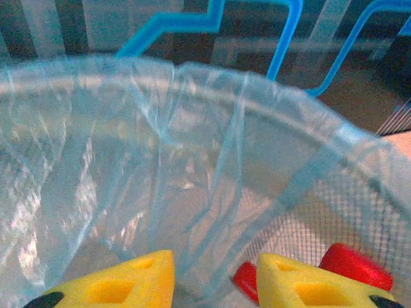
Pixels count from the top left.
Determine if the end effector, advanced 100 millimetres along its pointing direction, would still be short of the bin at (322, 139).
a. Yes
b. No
b. No
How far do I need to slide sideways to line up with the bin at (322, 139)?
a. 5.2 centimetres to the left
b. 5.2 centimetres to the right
b. 5.2 centimetres to the right
